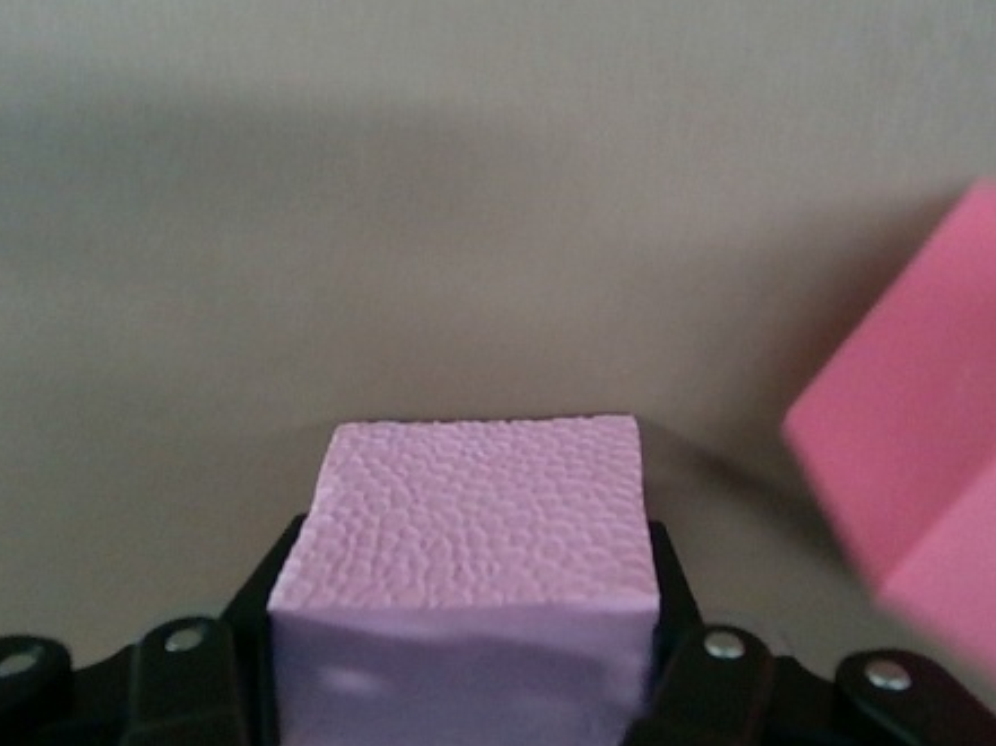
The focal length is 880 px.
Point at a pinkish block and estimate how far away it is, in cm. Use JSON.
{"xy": [464, 600], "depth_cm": 12.4}
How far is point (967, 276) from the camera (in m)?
0.141
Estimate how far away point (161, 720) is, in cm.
9.1
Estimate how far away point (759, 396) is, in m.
0.168
